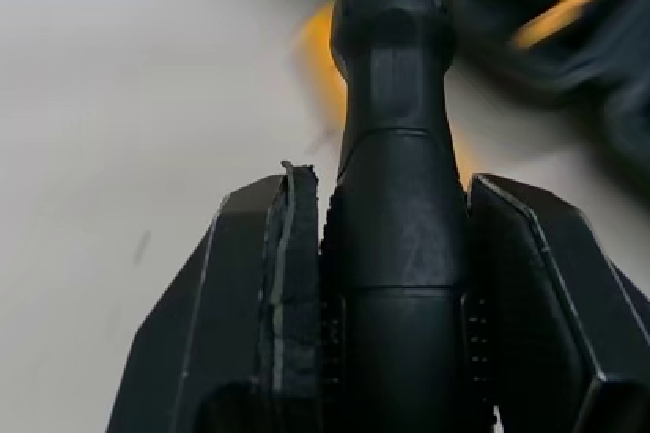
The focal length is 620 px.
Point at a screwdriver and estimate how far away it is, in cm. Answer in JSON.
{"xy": [406, 414], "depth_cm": 7.1}
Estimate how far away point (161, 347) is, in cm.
6.0
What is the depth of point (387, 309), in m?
0.07
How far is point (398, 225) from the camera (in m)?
0.08
